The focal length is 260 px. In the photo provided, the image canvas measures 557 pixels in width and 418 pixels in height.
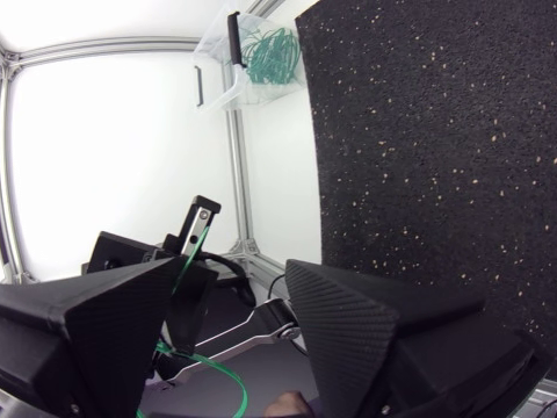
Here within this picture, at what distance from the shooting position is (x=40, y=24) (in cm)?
32.2

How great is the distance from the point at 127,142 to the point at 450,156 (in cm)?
76.3

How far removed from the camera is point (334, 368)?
7.6 cm

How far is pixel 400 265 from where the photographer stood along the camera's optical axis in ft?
1.248

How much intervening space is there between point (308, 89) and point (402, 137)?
23.3cm

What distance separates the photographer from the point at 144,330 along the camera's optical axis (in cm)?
7.8

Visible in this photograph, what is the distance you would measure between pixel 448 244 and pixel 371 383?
0.324 metres

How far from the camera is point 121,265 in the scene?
7.29 inches

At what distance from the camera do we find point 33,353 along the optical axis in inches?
1.12

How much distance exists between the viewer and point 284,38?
1.548ft

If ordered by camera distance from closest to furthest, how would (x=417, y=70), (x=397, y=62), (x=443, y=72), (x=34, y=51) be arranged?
(x=443, y=72) → (x=417, y=70) → (x=397, y=62) → (x=34, y=51)

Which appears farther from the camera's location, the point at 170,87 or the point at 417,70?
the point at 170,87

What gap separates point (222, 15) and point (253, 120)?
0.348 metres

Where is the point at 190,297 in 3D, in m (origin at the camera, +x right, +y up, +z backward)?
(-0.061, -0.065, -0.174)

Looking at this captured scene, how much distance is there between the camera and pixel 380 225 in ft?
1.342

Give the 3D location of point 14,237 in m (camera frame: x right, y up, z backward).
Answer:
(-0.730, -0.097, -0.457)

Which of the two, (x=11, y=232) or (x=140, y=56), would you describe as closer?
(x=11, y=232)
